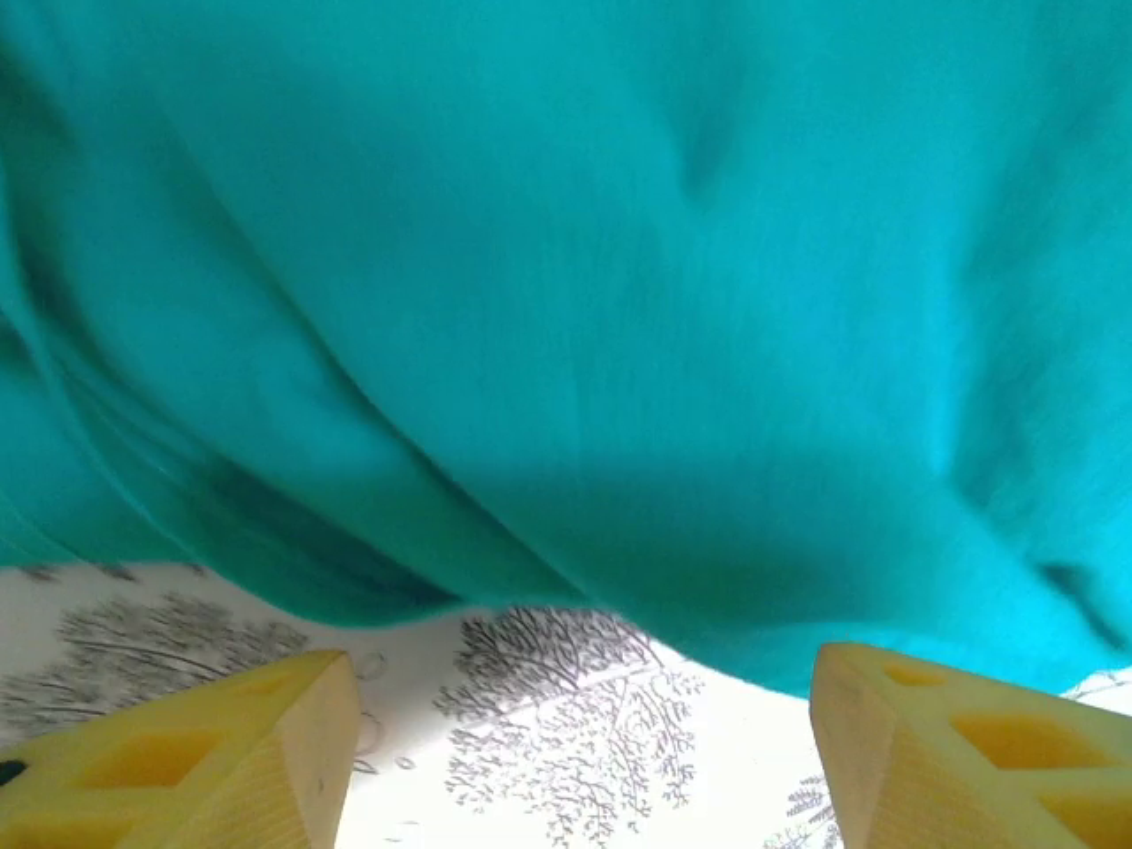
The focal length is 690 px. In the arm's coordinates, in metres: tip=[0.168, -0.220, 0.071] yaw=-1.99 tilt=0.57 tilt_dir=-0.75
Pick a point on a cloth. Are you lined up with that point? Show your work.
Cloth: pixel (697, 319)
Spot straight below the gripper: (529, 607)
Error right in the image ≈ 0.021 m
Error up in the image ≈ 0.052 m
Image right, in the arm's axes = (cos(yaw), sin(yaw)) = (cos(-1.99), sin(-1.99)) = (-0.407, -0.913)
Image up, in the arm's axes = (-sin(yaw), cos(yaw)) = (0.913, -0.407)
Move = error right * image right + error up * image up = 0.021 * (-0.407, -0.913) + 0.052 * (0.913, -0.407) = (0.039, -0.040) m
Target = tip + move = (0.168, -0.220) + (0.039, -0.040) = (0.207, -0.260) m
Length of the move = sqrt(0.039^2 + (-0.040)^2) = 0.056 m
Lined up (within 0.02 m)? 0.056 >= 0.02, so no
